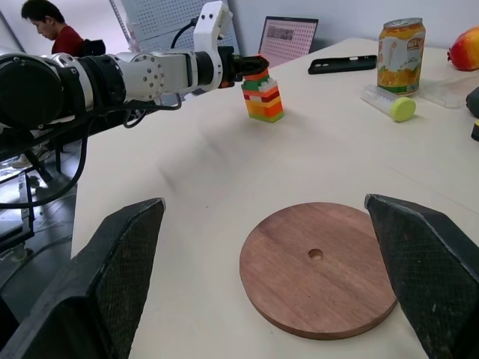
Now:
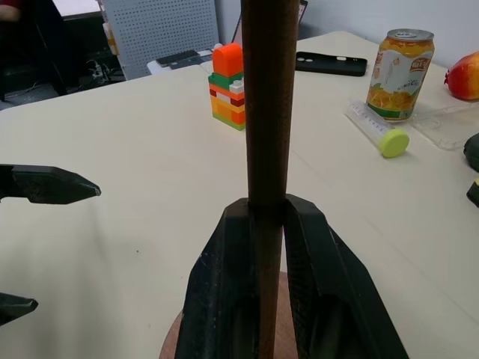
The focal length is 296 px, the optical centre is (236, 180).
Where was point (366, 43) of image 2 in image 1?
[375, 43]
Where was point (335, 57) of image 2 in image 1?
[348, 58]
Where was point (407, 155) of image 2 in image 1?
[417, 118]
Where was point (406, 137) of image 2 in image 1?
[412, 102]
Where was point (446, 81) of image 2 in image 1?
[449, 59]
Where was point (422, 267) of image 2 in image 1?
[433, 188]
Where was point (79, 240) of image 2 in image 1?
hidden
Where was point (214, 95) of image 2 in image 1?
[248, 99]
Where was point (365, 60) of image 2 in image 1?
[375, 56]
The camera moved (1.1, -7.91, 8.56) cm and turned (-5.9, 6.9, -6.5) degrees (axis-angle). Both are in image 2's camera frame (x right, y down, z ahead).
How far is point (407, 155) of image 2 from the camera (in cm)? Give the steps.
Match in image 1: (417, 118)
Lens distortion: small
Without the rotation = (417, 118) rotated by (5.9, -6.9, 6.5) degrees = (382, 109)
Parallax in y = 109 − 155 = -46 px
Pixels from centre = 109 − 180 = -71 px
Depth = (focal length × move down − pixels from centre × move ahead) ÷ parallax = (296 × (-7.91) − (-71) × 8.56) ÷ (-46) = (-2341.36 − (-607.76)) ÷ (-46) = -1733.6 ÷ (-46) = 37.7 cm
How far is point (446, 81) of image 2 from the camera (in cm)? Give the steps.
Match in image 1: (449, 59)
Lens distortion: small
Without the rotation = (449, 59) rotated by (5.9, -6.9, 6.5) degrees = (420, 56)
Parallax in x = 420 − 446 = -26 px
Pixels from centre = 420 − 236 = 184 px
Depth = (focal length × move right − pixels from centre × move ahead) ÷ parallax = (296 × 1.1 − 184 × 8.56) ÷ (-26) = (325.6 − 1575.04) ÷ (-26) = -1249.44 ÷ (-26) = 48.1 cm
